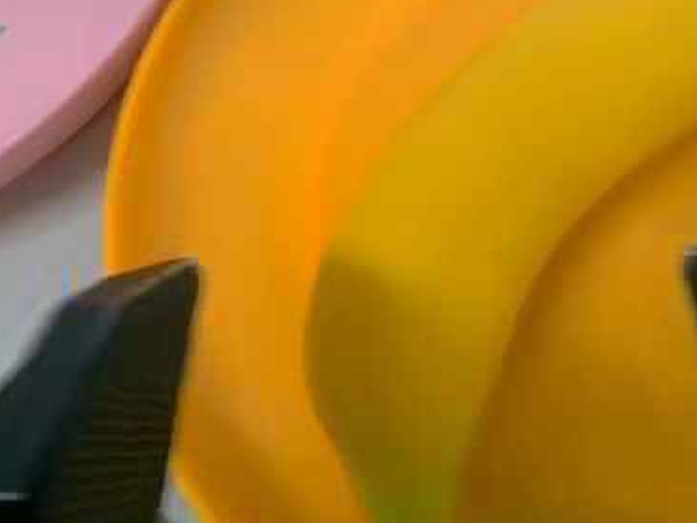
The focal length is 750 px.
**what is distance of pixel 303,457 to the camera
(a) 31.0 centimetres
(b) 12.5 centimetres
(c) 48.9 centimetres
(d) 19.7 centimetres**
(b) 12.5 centimetres

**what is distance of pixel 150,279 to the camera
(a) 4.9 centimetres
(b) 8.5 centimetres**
(b) 8.5 centimetres

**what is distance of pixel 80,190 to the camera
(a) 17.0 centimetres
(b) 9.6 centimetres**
(a) 17.0 centimetres

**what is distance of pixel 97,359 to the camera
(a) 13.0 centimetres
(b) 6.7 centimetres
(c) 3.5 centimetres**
(b) 6.7 centimetres

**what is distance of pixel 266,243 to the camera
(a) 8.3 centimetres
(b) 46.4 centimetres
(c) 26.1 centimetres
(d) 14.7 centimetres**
(d) 14.7 centimetres

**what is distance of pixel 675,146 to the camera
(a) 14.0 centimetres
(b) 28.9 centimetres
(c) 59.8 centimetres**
(a) 14.0 centimetres

